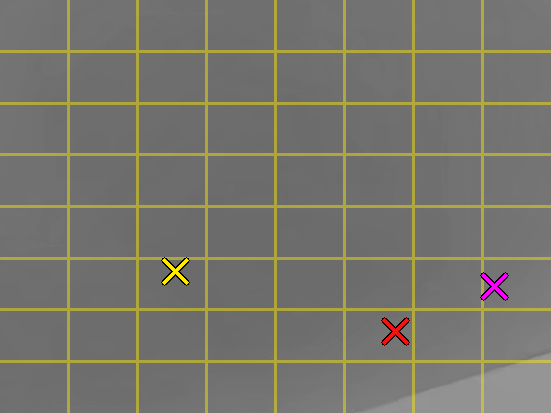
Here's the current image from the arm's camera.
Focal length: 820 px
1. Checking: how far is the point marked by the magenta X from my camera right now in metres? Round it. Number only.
0.47
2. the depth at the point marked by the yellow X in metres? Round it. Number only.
0.50
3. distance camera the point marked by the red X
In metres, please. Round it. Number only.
0.50
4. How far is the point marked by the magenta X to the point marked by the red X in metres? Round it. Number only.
0.07
